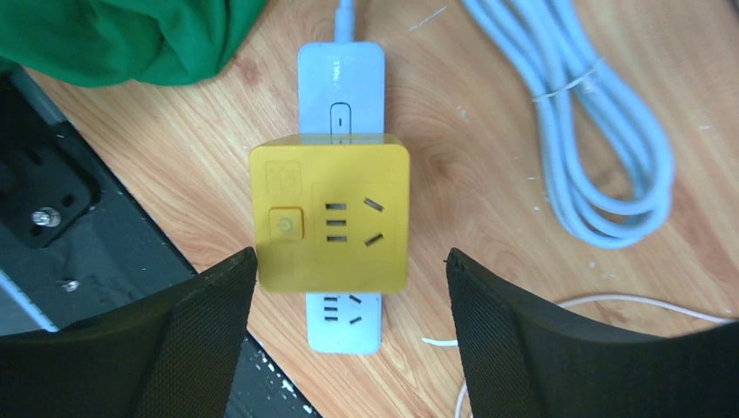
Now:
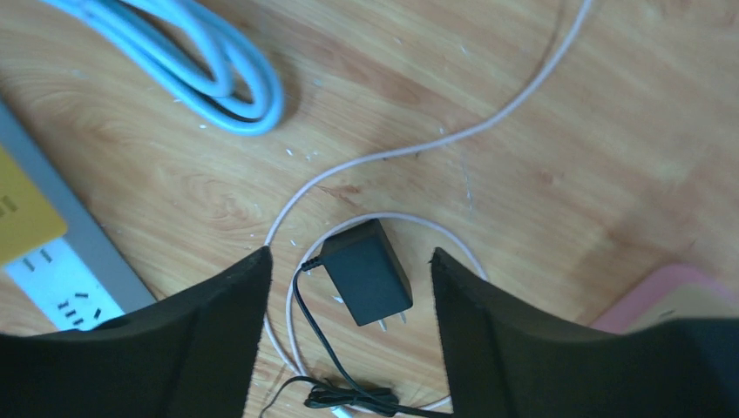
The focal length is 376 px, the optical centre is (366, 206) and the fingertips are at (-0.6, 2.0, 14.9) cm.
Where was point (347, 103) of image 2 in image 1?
[667, 252]
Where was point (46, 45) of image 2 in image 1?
[455, 81]
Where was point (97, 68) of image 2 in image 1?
[484, 120]
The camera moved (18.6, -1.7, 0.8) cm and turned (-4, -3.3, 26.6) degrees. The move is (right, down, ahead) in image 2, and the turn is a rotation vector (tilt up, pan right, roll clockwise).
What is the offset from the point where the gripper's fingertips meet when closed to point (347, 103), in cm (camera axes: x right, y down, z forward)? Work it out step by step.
Same point in image 1: (667, 252)
Lens distortion: small
With the camera's turn undone = (667, 252) rotated by (4, 3.3, -26.6) degrees = (688, 76)
Disparity in x = 688 - 347 = 341 px
Pixels from centre = 688 - 366 = 322 px
Depth = (focal length × move right - pixels from centre × move ahead) / disparity = (376 × 18.6 - 322 × 0.8) / 341 = (6993.6 - 257.6) / 341 = 6736 / 341 = 19.8 cm
Right of the camera = (x - centre x) × depth / focal length = (347 - 366) × 19.8 / 376 = -1.0 cm
Down from the camera = (y - centre y) × depth / focal length = (103 - 206) × 19.8 / 376 = -5.4 cm
Offset = (right, down, depth) - fingertips = (-1.0, -5.4, 19.8) - (-0.6, 2.0, 14.9) = (-0.4, -7.4, 4.9) cm
Between the fingers? no
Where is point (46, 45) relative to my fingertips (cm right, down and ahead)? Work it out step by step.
Same point in image 1: (455, 81)
Lens distortion: small
With the camera's turn undone = (455, 81) rotated by (4, 3.3, -26.6) degrees = (406, 17)
Disparity in x = 406 - 46 = 360 px
Pixels from centre = 406 - 366 = 40 px
Depth = (focal length × move right - pixels from centre × move ahead) / disparity = (376 × 18.6 - 40 × 0.8) / 360 = (6993.6 - 32) / 360 = 6961.6 / 360 = 19.3 cm
Right of the camera ≈ -16.6 cm
Down from the camera ≈ -8.4 cm
Offset = (right, down, depth) - fingertips = (-16.6, -8.4, 19.3) - (-0.6, 2.0, 14.9) = (-16.0, -10.4, 4.4) cm
Between the fingers? no
